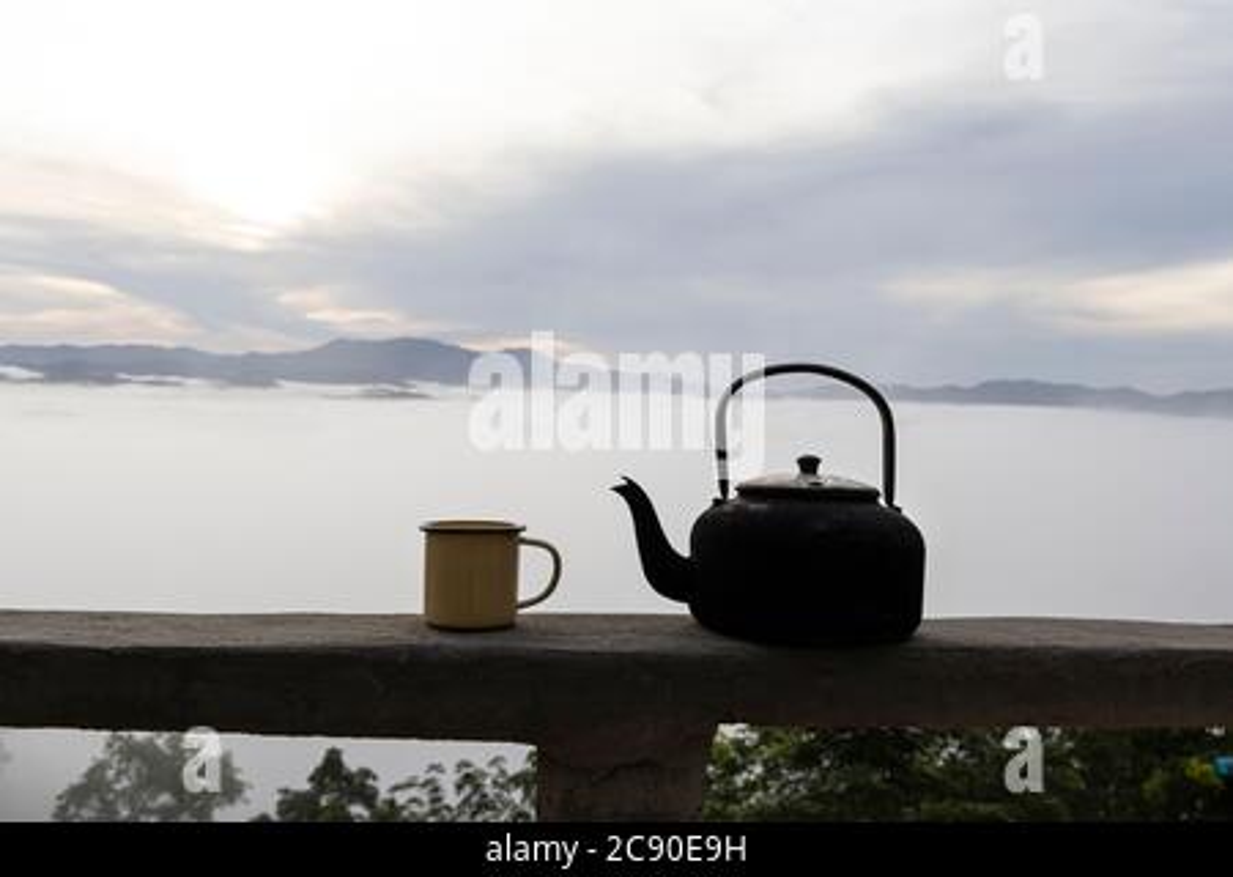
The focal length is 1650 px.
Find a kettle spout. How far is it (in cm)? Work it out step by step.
Location: (656, 546)
Edge pixels: (626, 478), (683, 601)
Apparent size = √((683 - 626)² + (601 - 478)²) = 136 px
True size ≈ 11.3 cm
Distance from the camera = focal length · true size / apparent size = 1650 · 11.3 / 136 = 137.1 cm
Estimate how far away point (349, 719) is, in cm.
126.8
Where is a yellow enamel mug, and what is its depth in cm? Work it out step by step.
Location: (478, 574)
Edge pixels: (426, 585), (560, 557)
Apparent size = √((560 - 426)² + (585 - 557)²) = 137 px
True size ≈ 11.0 cm
Distance from the camera = focal length · true size / apparent size = 1650 · 11.0 / 137 = 132.5 cm
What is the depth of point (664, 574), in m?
1.366
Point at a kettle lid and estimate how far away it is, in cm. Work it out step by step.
Location: (806, 486)
Edge pixels: (741, 483), (880, 494)
Apparent size = √((880 - 741)² + (494 - 483)²) = 139 px
True size ≈ 11.0 cm
Distance from the camera = focal length · true size / apparent size = 1650 · 11.0 / 139 = 130.6 cm
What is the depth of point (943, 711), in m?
1.298
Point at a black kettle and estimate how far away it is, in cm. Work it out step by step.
Location: (793, 546)
Edge pixels: (634, 530), (922, 557)
Apparent size = √((922 - 634)² + (557 - 530)²) = 289 px
True size ≈ 22.4 cm
Distance from the camera = focal length · true size / apparent size = 1650 · 22.4 / 289 = 127.9 cm
